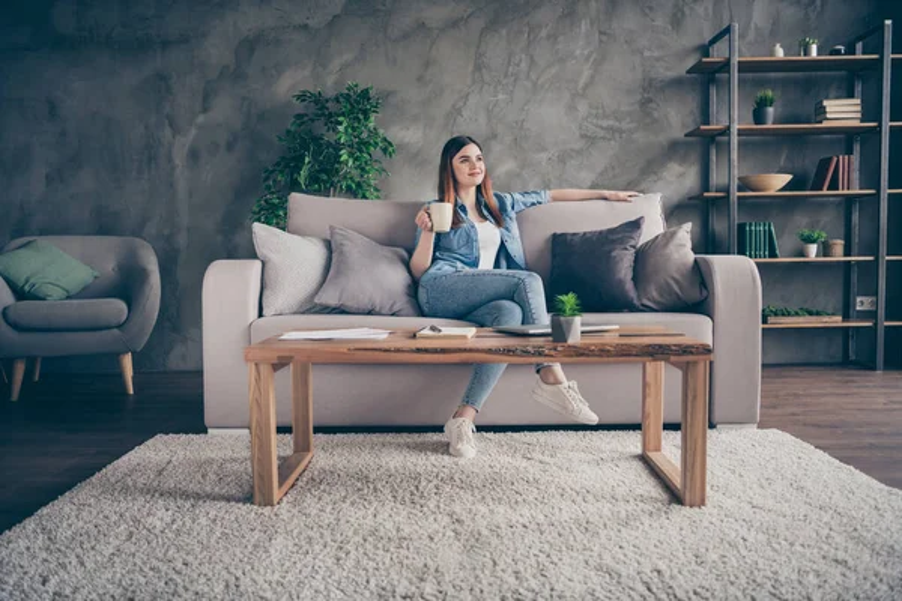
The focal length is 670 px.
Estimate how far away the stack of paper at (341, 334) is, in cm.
175.5
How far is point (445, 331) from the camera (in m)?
1.703
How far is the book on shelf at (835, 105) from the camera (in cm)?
378.1
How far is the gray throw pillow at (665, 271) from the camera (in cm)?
250.6
